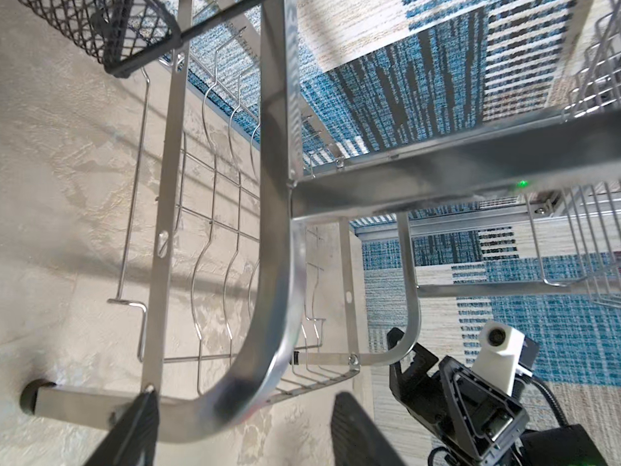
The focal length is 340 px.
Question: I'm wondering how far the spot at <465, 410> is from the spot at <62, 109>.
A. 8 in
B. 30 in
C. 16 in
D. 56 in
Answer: C

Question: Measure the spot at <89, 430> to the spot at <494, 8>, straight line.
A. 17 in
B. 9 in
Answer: A

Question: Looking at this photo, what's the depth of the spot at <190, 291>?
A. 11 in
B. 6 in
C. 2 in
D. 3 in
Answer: A

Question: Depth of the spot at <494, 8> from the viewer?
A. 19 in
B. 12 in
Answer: B

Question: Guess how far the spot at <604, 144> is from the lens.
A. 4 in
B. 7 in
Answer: A

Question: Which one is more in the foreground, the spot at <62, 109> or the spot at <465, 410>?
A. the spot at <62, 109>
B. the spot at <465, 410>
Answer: A

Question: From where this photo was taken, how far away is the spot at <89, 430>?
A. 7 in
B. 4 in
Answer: A

